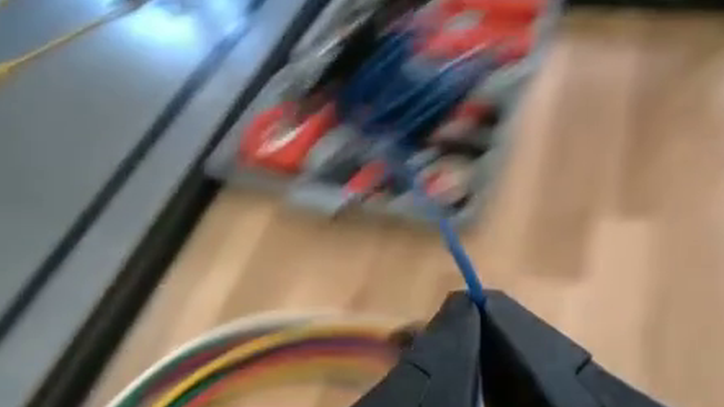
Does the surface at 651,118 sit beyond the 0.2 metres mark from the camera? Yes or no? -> yes
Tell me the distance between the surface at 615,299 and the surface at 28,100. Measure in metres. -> 2.41 metres
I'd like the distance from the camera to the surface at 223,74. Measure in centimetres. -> 201 centimetres
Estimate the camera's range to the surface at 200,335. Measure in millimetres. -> 337 millimetres
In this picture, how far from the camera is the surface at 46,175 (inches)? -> 73 inches
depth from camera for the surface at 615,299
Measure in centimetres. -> 28 centimetres
